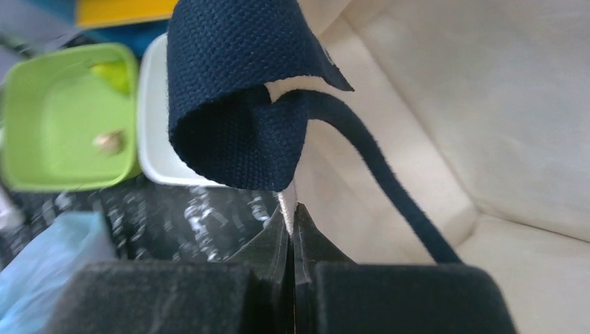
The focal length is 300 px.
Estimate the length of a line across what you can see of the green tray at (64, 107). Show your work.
Real span ≈ 28.6 cm
Edges: (67, 49), (71, 190)
Span in the image = sqrt((71 - 67)^2 + (190 - 49)^2) = 141 px
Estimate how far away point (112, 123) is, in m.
0.657
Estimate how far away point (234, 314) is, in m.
0.032
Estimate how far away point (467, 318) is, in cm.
3.0
